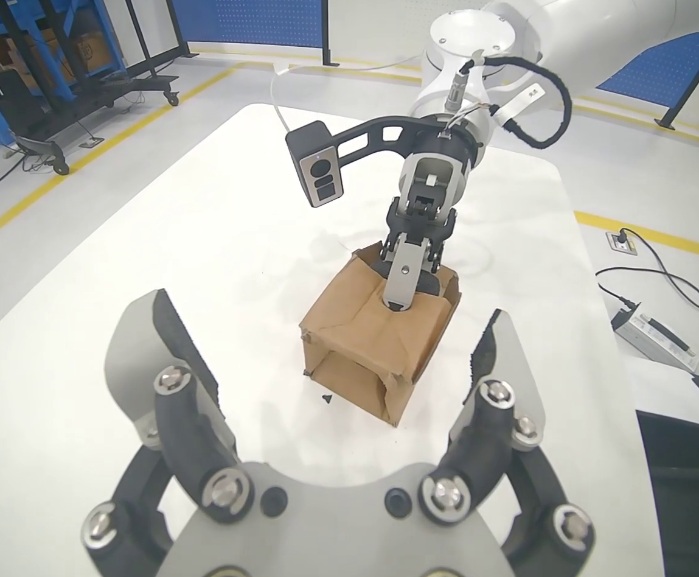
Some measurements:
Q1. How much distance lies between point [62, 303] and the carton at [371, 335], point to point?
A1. Approximately 30.7 cm.

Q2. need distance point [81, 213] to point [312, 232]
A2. Approximately 152.8 cm.

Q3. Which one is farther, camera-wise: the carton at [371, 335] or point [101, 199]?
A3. Point [101, 199].

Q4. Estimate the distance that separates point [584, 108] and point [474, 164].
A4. Approximately 305.7 cm.

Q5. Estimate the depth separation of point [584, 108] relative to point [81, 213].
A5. Approximately 105.8 cm.

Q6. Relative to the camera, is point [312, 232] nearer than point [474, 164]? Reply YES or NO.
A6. NO.

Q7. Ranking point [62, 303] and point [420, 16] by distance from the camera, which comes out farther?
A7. Point [420, 16].

